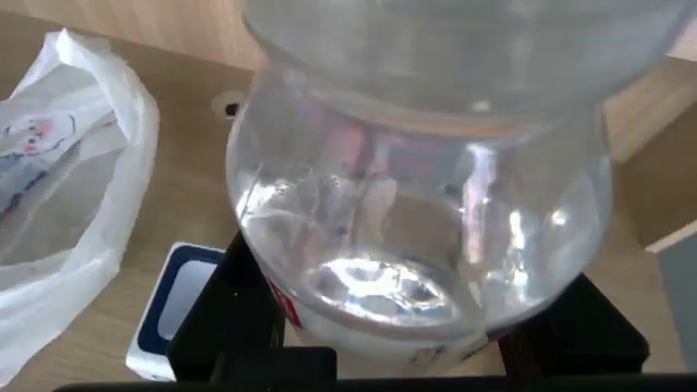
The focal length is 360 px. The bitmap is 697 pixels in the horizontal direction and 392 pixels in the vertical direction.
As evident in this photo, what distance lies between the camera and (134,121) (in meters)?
0.352

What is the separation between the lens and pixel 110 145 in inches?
17.66

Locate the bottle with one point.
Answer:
(425, 185)

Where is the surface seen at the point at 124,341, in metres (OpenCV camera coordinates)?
(-0.205, 0.143, 0.325)

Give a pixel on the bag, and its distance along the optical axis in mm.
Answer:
(65,185), 414 mm

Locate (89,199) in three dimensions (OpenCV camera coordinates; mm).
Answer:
(-297, 12, 408)

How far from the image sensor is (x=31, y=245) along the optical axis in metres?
0.370

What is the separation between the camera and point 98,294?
0.340m

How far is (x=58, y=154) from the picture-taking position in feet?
1.412

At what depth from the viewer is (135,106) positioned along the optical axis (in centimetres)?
35.9

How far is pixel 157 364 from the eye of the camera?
259mm

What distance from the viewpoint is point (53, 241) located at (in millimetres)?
376
